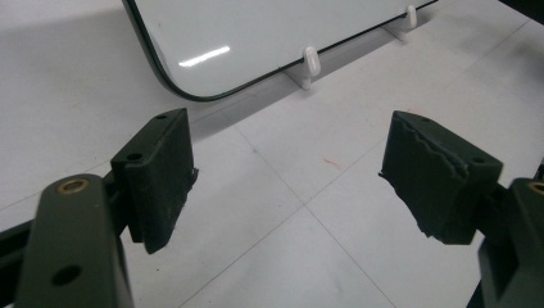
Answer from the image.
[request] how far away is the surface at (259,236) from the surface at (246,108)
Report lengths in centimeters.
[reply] 10.0 cm
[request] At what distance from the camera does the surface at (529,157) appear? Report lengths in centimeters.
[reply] 26.6 cm
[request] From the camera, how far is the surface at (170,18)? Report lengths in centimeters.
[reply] 15.3 cm
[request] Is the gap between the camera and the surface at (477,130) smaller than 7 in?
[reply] no
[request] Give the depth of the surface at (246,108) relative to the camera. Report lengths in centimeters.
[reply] 21.7 cm
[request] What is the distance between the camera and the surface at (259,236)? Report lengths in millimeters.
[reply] 164 mm
